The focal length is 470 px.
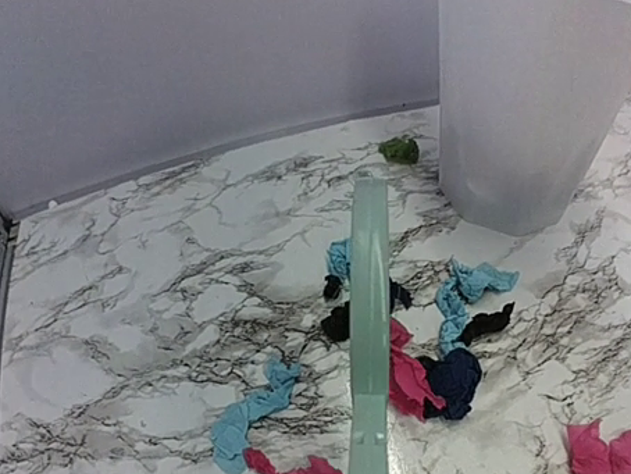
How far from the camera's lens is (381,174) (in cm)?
57.7

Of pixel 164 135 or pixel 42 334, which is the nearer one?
pixel 42 334

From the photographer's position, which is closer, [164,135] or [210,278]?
[210,278]

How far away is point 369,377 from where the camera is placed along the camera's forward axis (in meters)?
0.110

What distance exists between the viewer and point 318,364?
0.409 meters

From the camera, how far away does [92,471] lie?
1.153ft

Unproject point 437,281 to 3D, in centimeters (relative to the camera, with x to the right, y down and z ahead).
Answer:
(12.2, 4.4, 45.9)

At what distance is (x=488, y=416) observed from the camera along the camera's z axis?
35.8 centimetres

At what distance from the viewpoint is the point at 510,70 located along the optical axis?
346mm

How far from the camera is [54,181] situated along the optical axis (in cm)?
61.5

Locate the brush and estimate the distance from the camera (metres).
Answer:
(369,325), 0.111 metres

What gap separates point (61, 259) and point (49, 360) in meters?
0.143

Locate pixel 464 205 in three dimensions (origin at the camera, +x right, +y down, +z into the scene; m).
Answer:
(0.164, -0.037, 0.499)

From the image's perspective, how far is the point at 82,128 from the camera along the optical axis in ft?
1.895

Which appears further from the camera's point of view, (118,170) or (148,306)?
(118,170)

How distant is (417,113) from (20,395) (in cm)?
62.8

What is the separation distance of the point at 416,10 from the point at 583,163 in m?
0.328

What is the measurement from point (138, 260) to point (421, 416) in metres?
0.350
